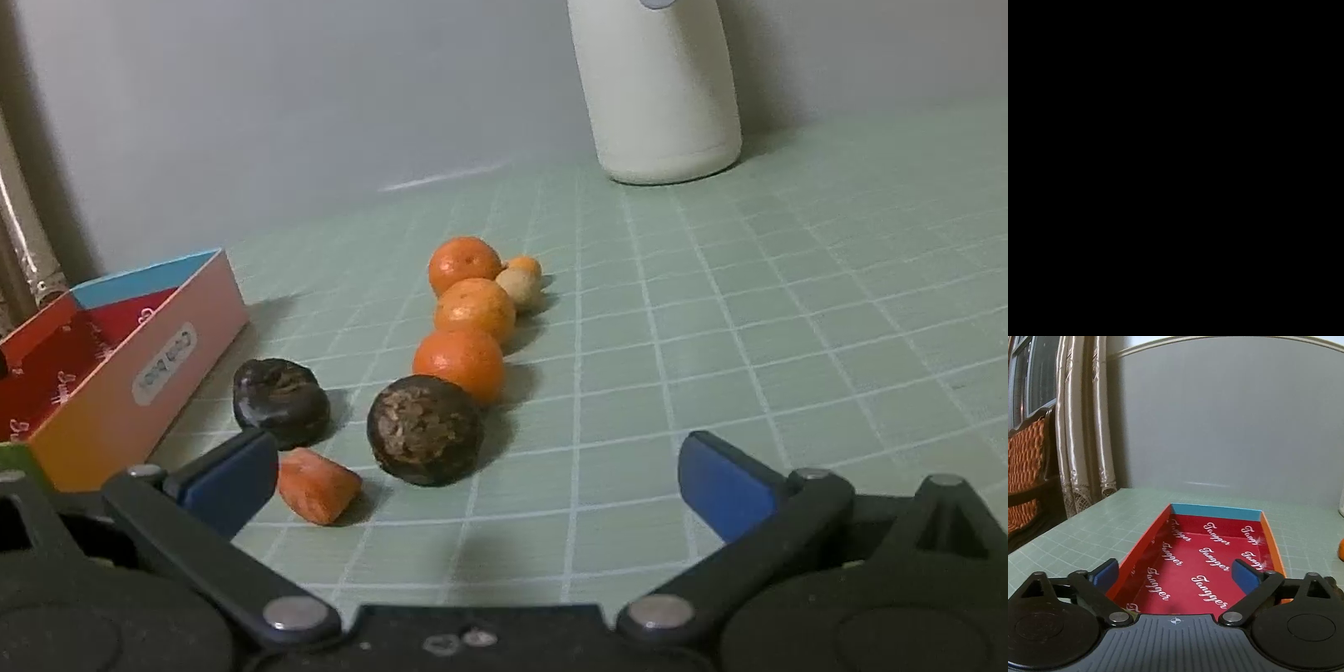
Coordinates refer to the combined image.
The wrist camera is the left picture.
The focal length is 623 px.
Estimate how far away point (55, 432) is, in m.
0.230
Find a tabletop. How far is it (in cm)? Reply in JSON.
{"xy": [830, 306], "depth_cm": 27.2}
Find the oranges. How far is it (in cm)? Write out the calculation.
Location: (459, 359)
Edge pixels: (423, 341), (504, 379)
Apparent size = sqrt((504 - 423)**2 + (379 - 341)**2) = 89 px
Actual size ~ 3.9 cm
Depth = focal length * actual size / apparent size = 623 * 3.9 / 89 = 27.3 cm
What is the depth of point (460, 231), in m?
0.522
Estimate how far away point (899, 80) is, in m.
0.527
